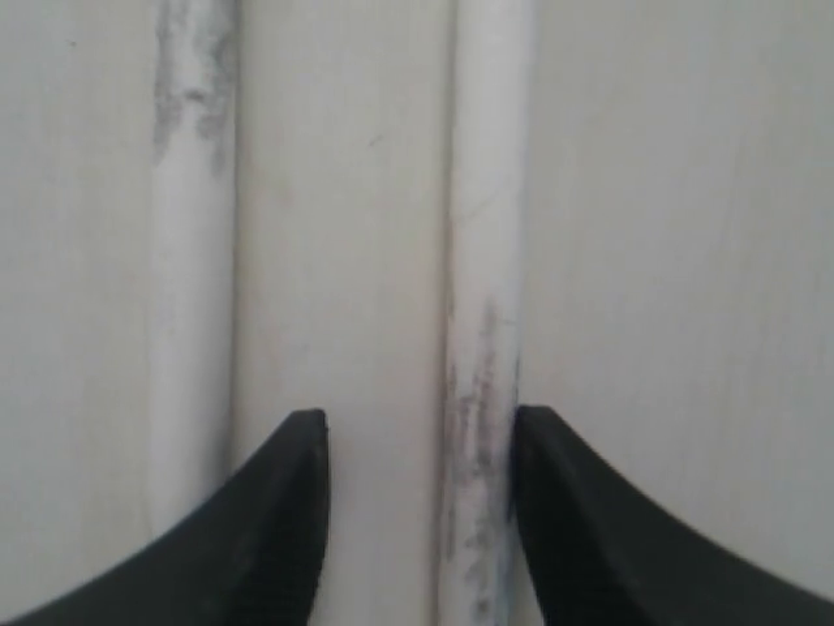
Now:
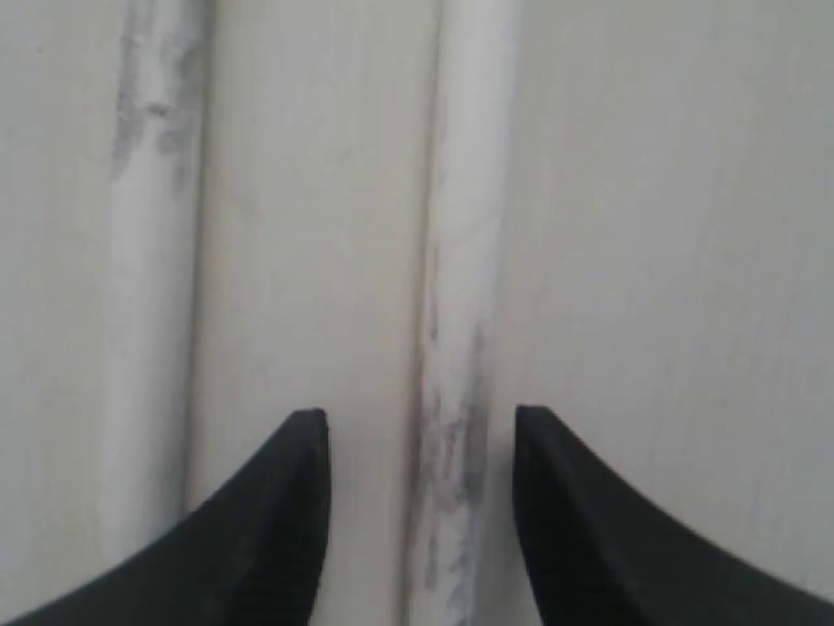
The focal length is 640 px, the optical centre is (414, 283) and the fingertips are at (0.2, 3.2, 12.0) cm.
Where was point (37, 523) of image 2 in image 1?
[88, 505]
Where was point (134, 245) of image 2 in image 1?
[176, 228]
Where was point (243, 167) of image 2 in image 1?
[276, 152]
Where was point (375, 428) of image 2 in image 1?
[405, 406]
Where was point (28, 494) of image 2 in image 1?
[79, 477]
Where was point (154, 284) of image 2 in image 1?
[196, 267]
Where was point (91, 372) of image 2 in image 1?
[138, 356]
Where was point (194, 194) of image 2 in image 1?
[232, 178]
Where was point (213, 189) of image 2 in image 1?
[248, 173]
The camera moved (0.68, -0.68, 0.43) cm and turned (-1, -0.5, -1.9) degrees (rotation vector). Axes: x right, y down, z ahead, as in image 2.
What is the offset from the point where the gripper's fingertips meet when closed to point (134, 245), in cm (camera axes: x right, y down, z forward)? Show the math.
Same point in image 1: (176, 228)
Lens distortion: small
Without the rotation = (176, 228) rotated by (1, 0.5, 1.9) degrees = (184, 209)
Shift in x = 184 - 134 = 50 px
Pixels from centre = 184 - 414 = -230 px
Depth = (focal length × move right - pixels from centre × move ahead) / shift = (640 × 0.68 - (-230) × 0.43) / 50 = (435.2 - (-98.9)) / 50 = 534.1 / 50 = 10.7 cm
Right of the camera = (x - centre x) × depth / focal length = (134 - 414) × 10.7 / 640 = -4.7 cm
Down from the camera = (y - centre y) × depth / focal length = (245 - 283) × 10.7 / 640 = -0.6 cm
Offset = (right, down, depth) - fingertips = (-4.7, -0.6, 10.7) - (0.2, 3.2, 12.0) = (-4.9, -3.8, -1.3) cm
Is that point where the fingertips would close? no
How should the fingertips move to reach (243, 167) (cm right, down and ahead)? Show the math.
Same point in image 1: (276, 152)
Lens distortion: small
Without the rotation = (276, 152) rotated by (1, 0.5, 1.9) degrees = (286, 136)
Shift in x = 286 - 243 = 43 px
Pixels from centre = 286 - 414 = -128 px
Depth = (focal length × move right - pixels from centre × move ahead) / shift = (640 × 0.68 - (-128) × 0.43) / 43 = (435.2 - (-55.04)) / 43 = 490.24 / 43 = 11.4 cm
Right of the camera = (x - centre x) × depth / focal length = (243 - 414) × 11.4 / 640 = -3.0 cm
Down from the camera = (y - centre y) × depth / focal length = (167 - 283) × 11.4 / 640 = -2.1 cm
Offset = (right, down, depth) - fingertips = (-3.0, -2.1, 11.4) - (0.2, 3.2, 12.0) = (-3.2, -5.3, -0.6) cm
Is that point where the fingertips would close? no
